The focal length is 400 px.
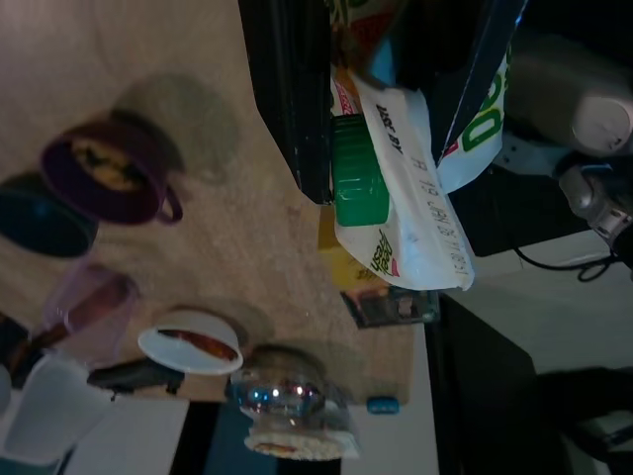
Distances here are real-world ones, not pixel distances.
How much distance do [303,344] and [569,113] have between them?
0.47m

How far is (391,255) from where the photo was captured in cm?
10.0

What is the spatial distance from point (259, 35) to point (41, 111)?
1.271 feet

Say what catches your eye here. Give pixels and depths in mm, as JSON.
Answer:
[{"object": "green screw cap", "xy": [356, 183], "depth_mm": 87}]

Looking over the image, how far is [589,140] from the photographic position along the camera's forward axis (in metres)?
0.39

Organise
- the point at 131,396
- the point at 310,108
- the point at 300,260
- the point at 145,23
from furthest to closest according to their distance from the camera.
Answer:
the point at 131,396, the point at 300,260, the point at 145,23, the point at 310,108

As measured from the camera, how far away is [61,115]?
359 millimetres

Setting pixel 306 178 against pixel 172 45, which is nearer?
pixel 306 178

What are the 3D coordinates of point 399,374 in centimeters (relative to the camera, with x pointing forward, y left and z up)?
(70.5, -14.5, -24.9)

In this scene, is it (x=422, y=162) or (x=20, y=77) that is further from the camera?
(x=20, y=77)

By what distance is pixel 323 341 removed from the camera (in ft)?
2.07

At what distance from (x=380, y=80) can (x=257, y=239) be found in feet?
1.34

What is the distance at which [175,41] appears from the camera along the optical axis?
29.7 centimetres

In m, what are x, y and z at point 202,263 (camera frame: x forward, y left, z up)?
(0.513, 0.147, -0.039)

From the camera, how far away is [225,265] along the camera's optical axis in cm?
51.1

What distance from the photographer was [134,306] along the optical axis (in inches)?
22.14

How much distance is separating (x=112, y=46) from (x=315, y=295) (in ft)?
1.19

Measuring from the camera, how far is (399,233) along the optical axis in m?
0.09
